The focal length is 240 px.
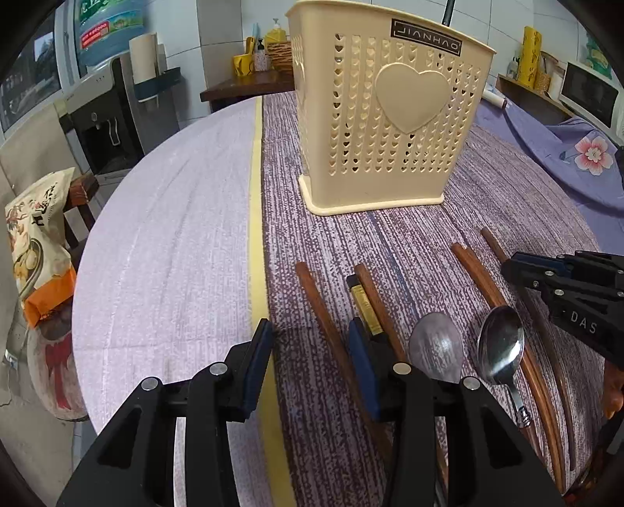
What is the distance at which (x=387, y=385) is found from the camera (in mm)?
68

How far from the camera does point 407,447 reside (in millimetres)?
42

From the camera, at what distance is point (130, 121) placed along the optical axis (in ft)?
1.614

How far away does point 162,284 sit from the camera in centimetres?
14.6

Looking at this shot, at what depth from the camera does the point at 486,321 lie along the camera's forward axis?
10.7 centimetres

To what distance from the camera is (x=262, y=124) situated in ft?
1.011

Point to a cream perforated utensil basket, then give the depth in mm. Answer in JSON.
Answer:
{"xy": [390, 117], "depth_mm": 125}

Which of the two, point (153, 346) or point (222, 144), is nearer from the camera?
point (153, 346)

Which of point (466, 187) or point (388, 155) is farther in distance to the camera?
point (466, 187)

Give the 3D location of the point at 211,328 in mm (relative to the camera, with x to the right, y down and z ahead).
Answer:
(-59, 39, 128)

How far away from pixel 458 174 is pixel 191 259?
0.978 ft

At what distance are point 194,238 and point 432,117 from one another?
0.198 meters

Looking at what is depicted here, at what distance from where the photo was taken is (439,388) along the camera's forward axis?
0.065 metres

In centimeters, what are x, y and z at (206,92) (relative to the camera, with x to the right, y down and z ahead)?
(-35.5, -57.5, 60.0)

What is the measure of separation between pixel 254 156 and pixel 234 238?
0.128 m

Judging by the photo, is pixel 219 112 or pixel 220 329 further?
pixel 219 112

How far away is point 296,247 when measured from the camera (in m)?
0.166

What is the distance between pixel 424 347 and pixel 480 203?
0.187 m

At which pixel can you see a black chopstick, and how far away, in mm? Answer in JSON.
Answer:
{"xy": [364, 304], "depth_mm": 135}

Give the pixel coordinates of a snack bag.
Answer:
(35, 250)
